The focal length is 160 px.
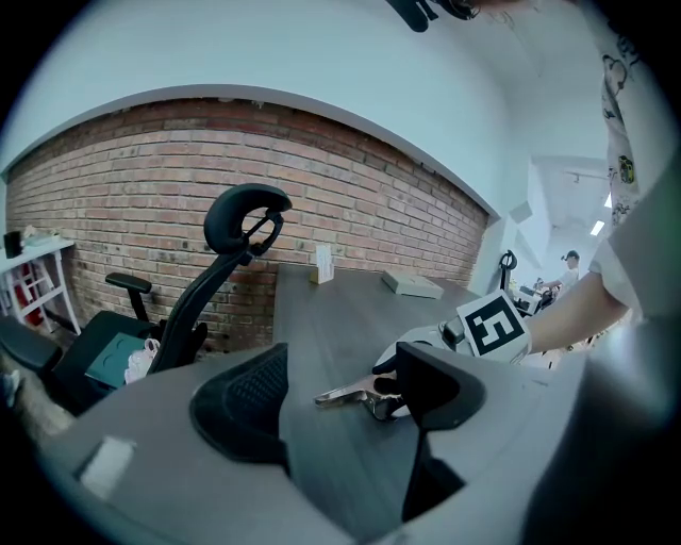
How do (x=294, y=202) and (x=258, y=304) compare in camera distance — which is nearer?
(x=294, y=202)

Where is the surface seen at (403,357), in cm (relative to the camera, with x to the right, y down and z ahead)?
(3.3, 4.7, 7.7)

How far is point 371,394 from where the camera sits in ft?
0.604

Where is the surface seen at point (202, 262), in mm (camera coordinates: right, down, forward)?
(-611, -32, 578)

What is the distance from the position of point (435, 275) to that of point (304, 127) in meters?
1.221

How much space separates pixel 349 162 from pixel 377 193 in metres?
0.204

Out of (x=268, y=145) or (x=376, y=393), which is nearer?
(x=376, y=393)

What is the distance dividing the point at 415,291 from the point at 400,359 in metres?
0.629

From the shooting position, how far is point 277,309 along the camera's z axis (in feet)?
1.187

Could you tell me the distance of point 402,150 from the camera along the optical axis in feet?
2.205

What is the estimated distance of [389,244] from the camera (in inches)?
34.57

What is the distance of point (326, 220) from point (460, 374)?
0.731 meters

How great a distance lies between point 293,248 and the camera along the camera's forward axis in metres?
0.706

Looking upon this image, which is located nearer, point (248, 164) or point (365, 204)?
point (248, 164)

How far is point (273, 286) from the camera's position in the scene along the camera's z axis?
72.7cm

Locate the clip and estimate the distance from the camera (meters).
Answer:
(348, 396), 0.187 meters

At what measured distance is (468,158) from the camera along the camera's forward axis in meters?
0.726

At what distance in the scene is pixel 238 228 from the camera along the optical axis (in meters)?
0.301
